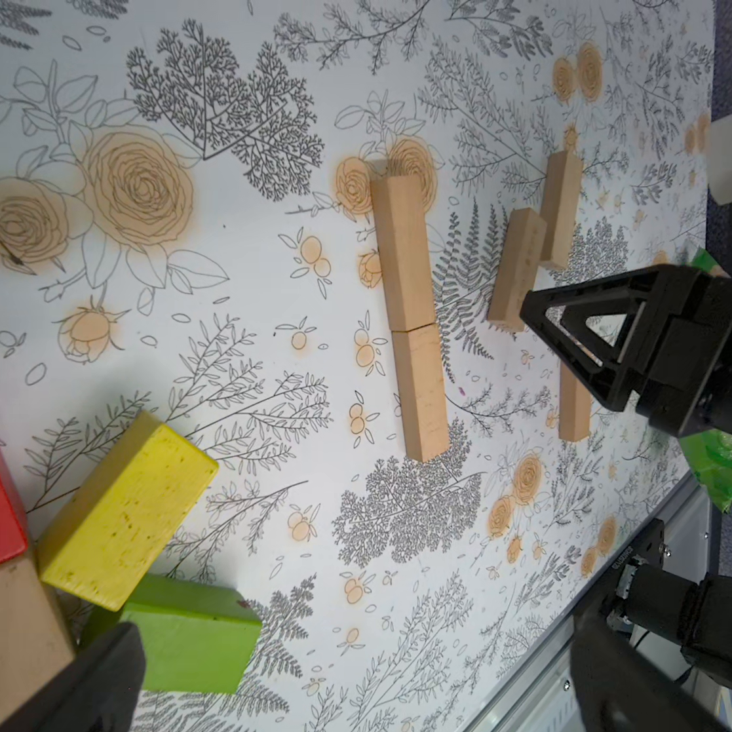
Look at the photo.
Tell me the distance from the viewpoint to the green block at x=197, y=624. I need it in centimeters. 17.4 centimeters
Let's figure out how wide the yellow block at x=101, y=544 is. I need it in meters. 0.036 meters
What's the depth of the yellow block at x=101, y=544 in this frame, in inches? 5.9 inches
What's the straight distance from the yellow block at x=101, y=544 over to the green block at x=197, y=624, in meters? 0.050 meters
